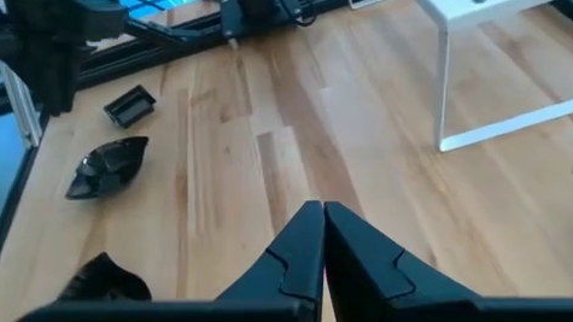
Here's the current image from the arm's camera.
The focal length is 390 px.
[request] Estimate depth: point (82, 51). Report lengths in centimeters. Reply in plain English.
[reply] The z-distance from the camera to point (82, 51) is 40.4 centimeters.
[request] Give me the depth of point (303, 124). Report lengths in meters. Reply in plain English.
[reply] Looking through the camera, point (303, 124) is about 0.461 meters away.
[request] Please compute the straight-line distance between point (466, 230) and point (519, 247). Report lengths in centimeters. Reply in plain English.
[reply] The vector from point (466, 230) to point (519, 247) has a length of 4.1 centimeters.
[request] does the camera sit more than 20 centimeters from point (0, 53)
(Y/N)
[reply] Y
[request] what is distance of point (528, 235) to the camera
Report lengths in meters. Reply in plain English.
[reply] The depth of point (528, 235) is 0.319 meters.
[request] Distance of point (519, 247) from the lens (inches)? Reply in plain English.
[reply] Point (519, 247) has a depth from the camera of 12.4 inches.
